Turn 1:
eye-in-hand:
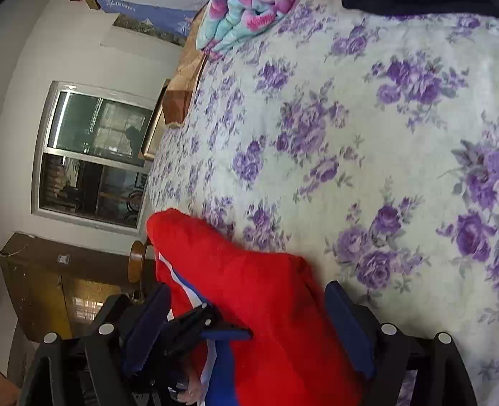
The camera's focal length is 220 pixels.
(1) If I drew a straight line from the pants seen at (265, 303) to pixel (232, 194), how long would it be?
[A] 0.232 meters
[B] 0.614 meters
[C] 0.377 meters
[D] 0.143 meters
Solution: [D] 0.143 meters
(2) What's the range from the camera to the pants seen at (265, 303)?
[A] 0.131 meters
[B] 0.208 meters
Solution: [A] 0.131 meters
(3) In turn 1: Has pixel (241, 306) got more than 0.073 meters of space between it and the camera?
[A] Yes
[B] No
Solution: [A] Yes
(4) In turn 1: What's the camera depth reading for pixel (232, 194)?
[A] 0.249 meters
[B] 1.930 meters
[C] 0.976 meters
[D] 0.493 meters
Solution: [A] 0.249 meters
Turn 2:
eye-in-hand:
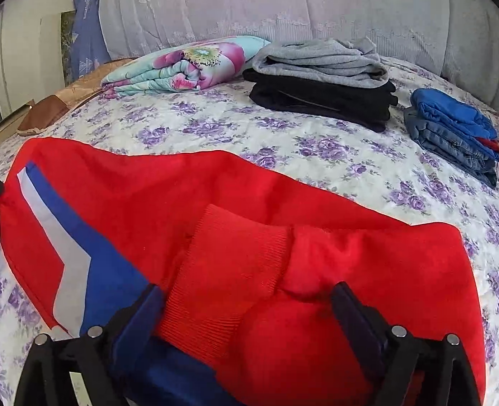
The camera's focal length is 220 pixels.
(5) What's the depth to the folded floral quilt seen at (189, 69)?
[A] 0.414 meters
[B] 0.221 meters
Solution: [A] 0.414 meters
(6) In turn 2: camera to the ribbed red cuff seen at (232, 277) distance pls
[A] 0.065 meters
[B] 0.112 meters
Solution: [B] 0.112 meters
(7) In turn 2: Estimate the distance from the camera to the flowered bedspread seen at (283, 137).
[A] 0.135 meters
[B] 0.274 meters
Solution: [B] 0.274 meters
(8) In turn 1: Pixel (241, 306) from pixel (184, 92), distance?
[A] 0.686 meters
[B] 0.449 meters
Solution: [A] 0.686 meters
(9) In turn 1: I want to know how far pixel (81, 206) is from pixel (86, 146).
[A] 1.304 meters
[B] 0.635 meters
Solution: [B] 0.635 meters
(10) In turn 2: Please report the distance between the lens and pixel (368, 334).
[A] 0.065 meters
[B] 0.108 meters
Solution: [A] 0.065 meters
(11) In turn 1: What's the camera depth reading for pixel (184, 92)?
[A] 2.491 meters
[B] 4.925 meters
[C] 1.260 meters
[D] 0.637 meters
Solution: [D] 0.637 meters
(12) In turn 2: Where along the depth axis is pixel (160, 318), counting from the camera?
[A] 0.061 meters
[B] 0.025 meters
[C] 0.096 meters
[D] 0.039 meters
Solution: [C] 0.096 meters
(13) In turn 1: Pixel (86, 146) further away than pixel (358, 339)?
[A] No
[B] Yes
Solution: [B] Yes
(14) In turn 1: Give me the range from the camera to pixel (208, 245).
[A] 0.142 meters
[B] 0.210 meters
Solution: [B] 0.210 meters
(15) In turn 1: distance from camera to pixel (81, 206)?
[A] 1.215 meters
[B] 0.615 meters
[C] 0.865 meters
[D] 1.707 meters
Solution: [D] 1.707 meters
